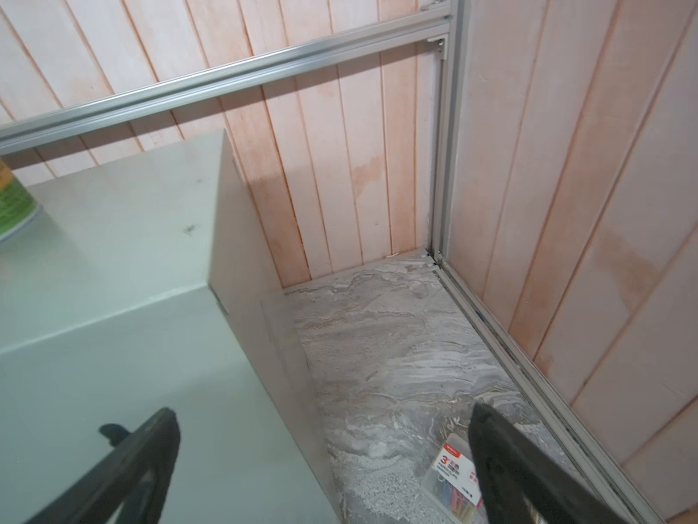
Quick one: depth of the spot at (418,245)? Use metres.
I'd say 0.673 metres.

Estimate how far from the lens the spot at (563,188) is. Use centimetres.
Roughly 36.4 centimetres from the viewpoint.

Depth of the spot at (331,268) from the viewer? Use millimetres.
Around 647 millimetres.

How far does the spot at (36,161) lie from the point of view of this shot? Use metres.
Maybe 0.390 metres.

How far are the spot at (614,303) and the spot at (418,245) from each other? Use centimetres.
They're about 36.2 centimetres apart.

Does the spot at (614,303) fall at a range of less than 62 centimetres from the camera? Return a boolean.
true

